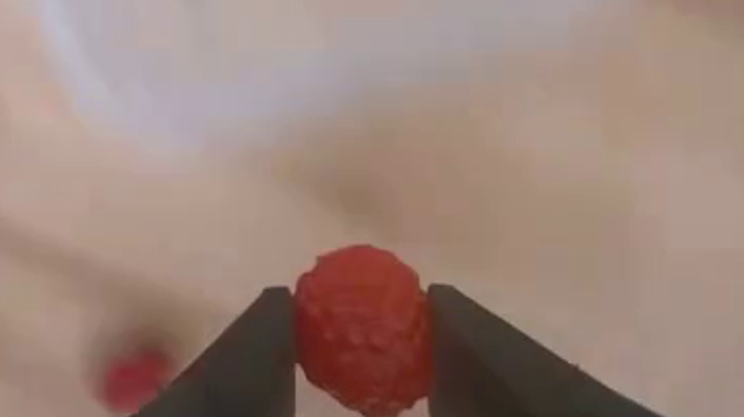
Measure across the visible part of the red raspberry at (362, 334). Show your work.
Real size ≈ 2.5 cm
Opposite edges: (362, 246), (362, 413)
Apparent size = 413 - 246 = 167 px
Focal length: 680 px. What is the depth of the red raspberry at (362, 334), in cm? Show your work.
Distance from the camera = focal length × real size / apparent size = 680 × 2.5 / 167 = 10.2 cm
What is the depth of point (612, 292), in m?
0.185
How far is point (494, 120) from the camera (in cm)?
18.6
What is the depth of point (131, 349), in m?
0.215
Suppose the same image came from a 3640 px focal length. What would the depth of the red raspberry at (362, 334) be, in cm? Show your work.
Distance from the camera = focal length × real size / apparent size = 3640 × 2.5 / 167 = 54.5 cm
